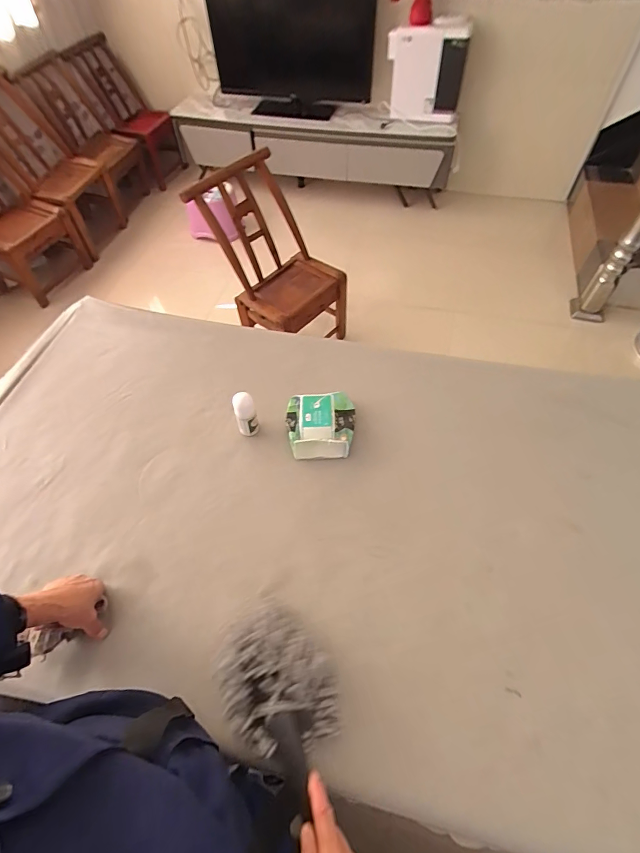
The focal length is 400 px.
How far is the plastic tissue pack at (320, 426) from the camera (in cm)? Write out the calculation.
Opposite edges: (285, 425), (355, 425)
True span ≈ 13.3 cm
Span in pixels = 355 - 285 = 70 px
Distance from the camera = focal length · true span / span in pixels = 400 · 13.3 / 70 = 76.0 cm
